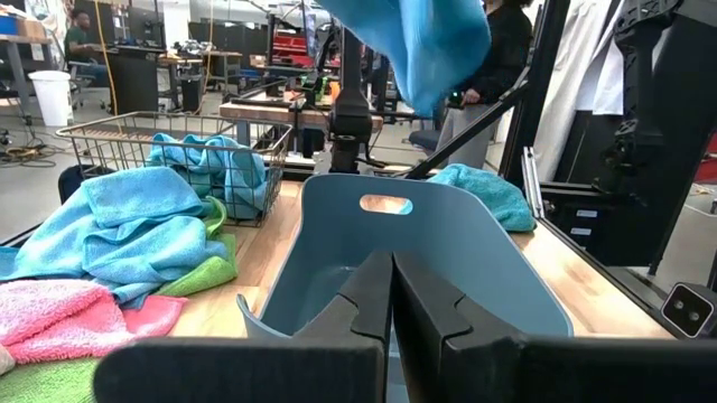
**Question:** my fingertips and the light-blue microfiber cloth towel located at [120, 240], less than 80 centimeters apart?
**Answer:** Yes

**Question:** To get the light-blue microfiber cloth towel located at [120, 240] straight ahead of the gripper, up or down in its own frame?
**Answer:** Down

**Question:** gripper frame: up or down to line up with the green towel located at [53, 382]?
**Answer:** Down

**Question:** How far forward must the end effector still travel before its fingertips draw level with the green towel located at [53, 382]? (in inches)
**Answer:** Approx. 3.2 inches

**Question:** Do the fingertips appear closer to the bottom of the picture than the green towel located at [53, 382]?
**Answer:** No

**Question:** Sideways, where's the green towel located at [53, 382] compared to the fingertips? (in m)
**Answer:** 0.208 meters to the left

